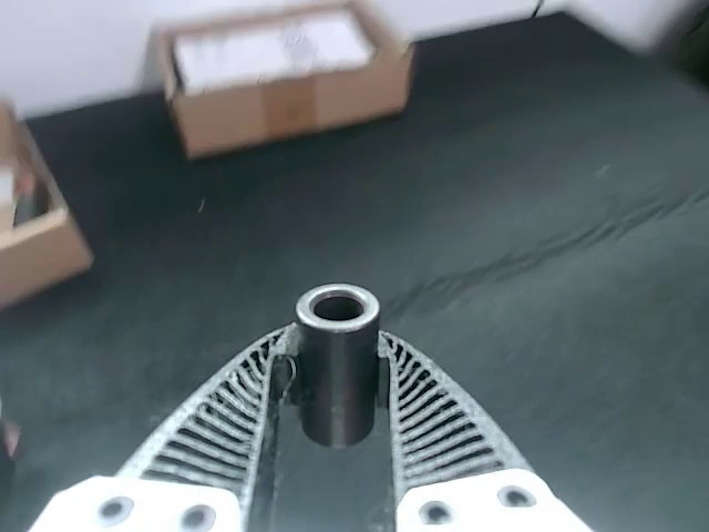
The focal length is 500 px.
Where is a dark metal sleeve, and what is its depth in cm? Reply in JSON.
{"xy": [336, 401], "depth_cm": 12.6}
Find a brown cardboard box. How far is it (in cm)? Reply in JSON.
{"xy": [239, 115], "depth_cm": 45.2}
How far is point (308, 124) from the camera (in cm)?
48.7
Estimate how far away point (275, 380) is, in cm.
11.7
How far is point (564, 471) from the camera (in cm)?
28.6
